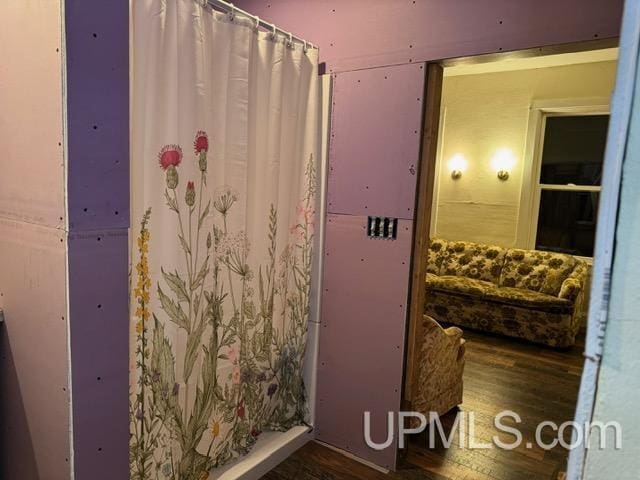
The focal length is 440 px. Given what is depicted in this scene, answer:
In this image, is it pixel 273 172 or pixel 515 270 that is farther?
pixel 515 270

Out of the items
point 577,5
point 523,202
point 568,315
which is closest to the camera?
point 577,5

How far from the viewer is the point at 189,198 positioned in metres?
1.75

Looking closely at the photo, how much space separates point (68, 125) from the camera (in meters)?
1.12

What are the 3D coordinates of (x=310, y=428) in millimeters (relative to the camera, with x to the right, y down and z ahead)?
(-54, 1076, 2535)

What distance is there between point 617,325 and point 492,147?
17.3ft

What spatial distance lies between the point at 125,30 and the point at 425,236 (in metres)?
1.54

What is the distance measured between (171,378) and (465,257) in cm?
414

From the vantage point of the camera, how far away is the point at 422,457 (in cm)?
244

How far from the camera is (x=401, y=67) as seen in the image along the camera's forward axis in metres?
2.12

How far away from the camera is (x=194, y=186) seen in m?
1.77

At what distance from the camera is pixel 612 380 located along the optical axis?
483 mm

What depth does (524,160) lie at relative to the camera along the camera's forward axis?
16.8 feet

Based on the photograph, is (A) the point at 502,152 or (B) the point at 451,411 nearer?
(B) the point at 451,411

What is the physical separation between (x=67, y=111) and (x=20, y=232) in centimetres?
43

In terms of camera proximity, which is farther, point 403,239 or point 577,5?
point 403,239

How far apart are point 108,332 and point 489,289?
13.4 ft

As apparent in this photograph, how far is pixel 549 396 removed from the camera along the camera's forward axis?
3.27m

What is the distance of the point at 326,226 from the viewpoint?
244 centimetres

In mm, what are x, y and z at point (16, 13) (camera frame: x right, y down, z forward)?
(-821, -612, 1201)

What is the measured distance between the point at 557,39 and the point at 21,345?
221 cm

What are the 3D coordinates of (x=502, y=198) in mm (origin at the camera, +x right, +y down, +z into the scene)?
(2169, -493, 5281)

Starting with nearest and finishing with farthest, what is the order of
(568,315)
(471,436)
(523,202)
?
1. (471,436)
2. (568,315)
3. (523,202)
